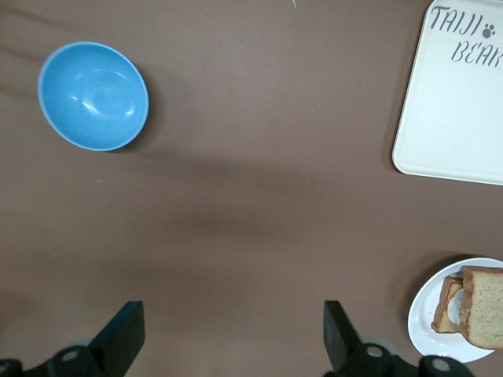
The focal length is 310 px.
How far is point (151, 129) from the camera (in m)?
0.456
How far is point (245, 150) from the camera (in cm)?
47.4
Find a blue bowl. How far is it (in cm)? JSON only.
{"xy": [93, 96], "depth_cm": 42.3}
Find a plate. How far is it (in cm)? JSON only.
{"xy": [428, 342], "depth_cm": 57.7}
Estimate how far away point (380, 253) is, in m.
0.538
